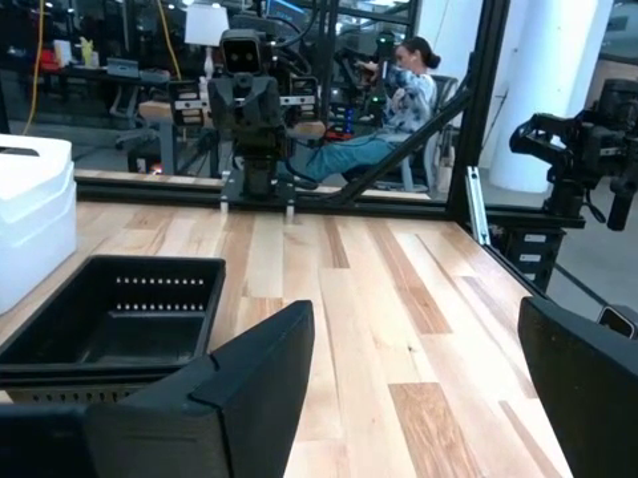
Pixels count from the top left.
Operator: Right or left: which way to slide the gripper toward the black basket @ x=120, y=327?
Robot: My answer: left.
Operator: In the gripper frame, how far must I translate up or down so I'm aligned with the black basket @ x=120, y=327? Roughly is fine.
Robot: You need 15 cm down.
Operator: Would the black basket @ x=120, y=327 remain out ahead of the end effector after it moves 10 cm forward?
Robot: Yes
